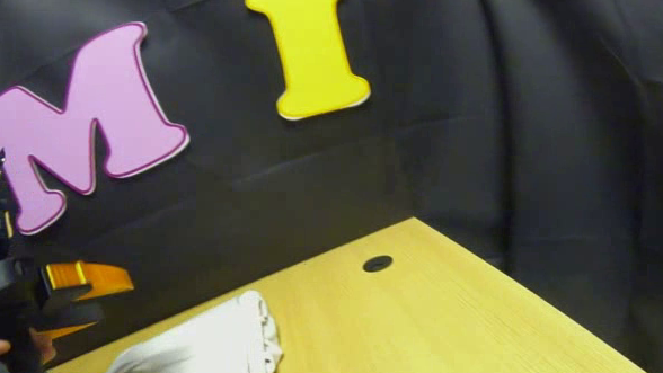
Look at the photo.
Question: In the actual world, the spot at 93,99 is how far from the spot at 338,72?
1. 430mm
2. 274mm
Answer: 1

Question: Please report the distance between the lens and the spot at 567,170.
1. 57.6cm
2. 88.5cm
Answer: 1

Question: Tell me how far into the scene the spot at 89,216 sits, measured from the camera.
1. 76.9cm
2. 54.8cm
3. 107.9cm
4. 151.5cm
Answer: 2

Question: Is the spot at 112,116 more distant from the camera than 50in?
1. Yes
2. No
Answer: 2

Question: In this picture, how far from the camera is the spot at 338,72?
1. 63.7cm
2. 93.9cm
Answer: 1

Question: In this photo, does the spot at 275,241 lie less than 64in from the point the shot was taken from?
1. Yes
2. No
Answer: 1

